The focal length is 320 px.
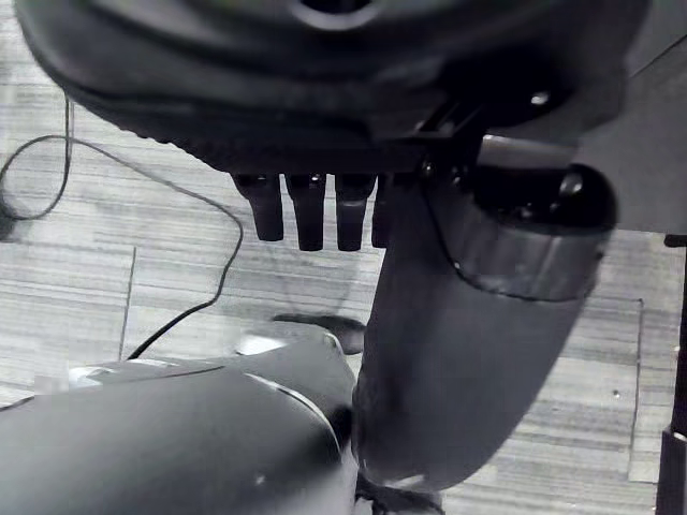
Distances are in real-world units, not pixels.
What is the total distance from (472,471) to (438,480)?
1.1cm

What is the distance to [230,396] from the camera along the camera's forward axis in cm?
12.1

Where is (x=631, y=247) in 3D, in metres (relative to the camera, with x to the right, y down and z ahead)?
(0.525, -0.044, 0.623)

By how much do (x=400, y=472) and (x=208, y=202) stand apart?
0.692 m

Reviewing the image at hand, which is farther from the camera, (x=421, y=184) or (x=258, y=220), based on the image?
(x=258, y=220)

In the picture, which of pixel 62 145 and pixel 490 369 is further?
pixel 62 145

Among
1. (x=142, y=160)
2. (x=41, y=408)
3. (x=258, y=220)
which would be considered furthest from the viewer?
(x=142, y=160)

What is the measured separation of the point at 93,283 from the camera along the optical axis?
681mm

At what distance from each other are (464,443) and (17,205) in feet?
3.278

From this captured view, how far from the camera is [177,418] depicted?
0.100 meters

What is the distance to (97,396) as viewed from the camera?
109mm

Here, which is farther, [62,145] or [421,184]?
[62,145]

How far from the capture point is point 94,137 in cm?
69.1

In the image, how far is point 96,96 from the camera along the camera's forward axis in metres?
0.048

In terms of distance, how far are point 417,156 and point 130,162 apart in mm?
818

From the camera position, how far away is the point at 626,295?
618 millimetres

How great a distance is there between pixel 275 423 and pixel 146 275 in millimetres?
692

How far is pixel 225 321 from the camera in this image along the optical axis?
0.650 metres

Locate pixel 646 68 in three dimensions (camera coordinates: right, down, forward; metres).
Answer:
(0.131, -0.092, 0.145)

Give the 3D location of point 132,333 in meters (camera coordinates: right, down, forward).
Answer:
(-0.468, 0.130, 0.673)

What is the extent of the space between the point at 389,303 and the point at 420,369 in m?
0.016

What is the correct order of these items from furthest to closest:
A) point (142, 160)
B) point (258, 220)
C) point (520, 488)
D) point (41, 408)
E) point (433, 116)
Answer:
point (142, 160) → point (520, 488) → point (258, 220) → point (41, 408) → point (433, 116)

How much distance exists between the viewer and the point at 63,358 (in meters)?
0.678
